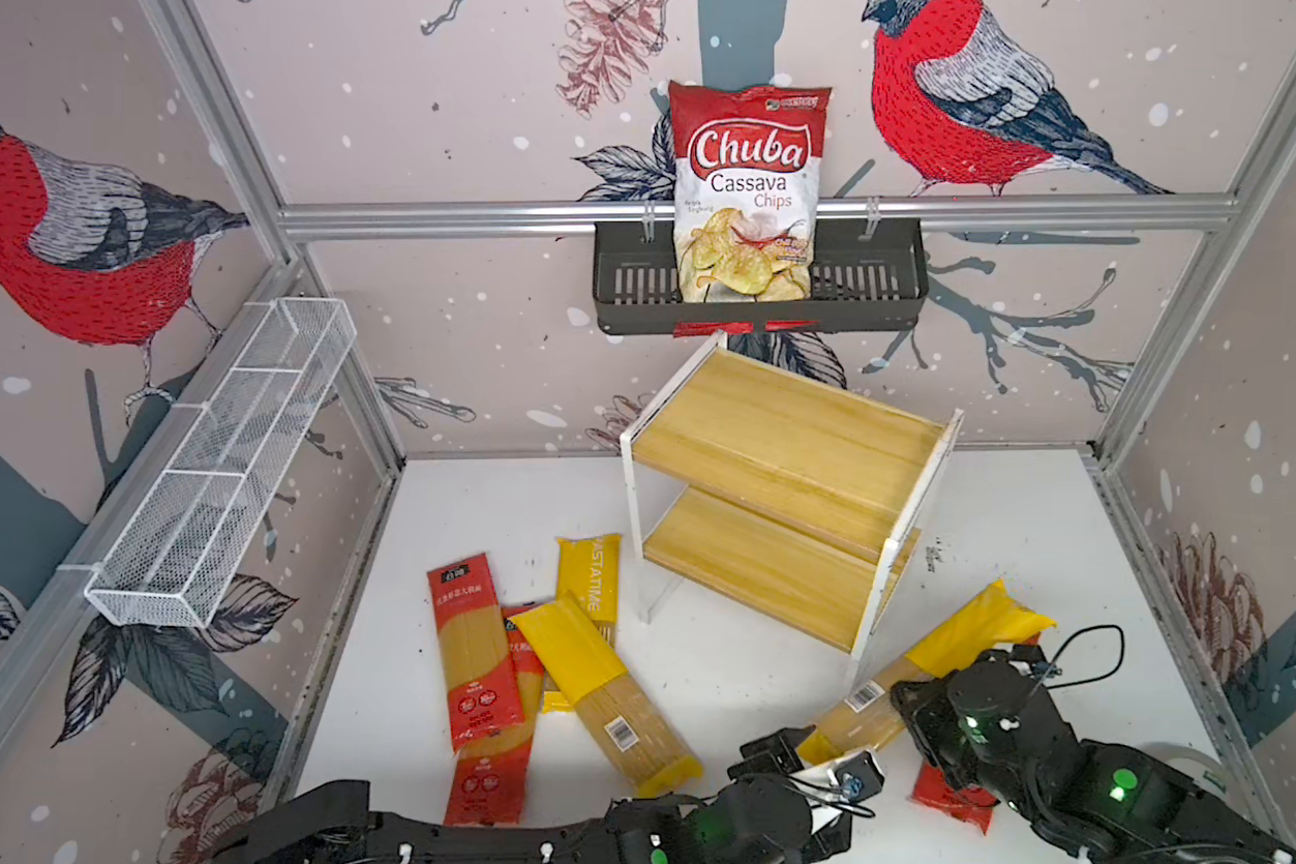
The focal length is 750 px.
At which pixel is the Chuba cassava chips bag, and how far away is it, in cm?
(749, 162), 85.1 cm
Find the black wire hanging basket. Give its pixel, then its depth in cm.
(860, 271), 96.6 cm
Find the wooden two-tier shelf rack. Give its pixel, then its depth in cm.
(790, 498), 73.7 cm
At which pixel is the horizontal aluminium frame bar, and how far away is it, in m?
(1046, 205), 0.942 m
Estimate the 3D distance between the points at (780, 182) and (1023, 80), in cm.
30.3
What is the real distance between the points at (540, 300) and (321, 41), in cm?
37.3
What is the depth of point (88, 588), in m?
0.634
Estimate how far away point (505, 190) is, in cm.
95.1
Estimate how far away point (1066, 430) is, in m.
1.242
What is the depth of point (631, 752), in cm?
88.0
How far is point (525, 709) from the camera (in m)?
0.923
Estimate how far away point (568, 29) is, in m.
0.821
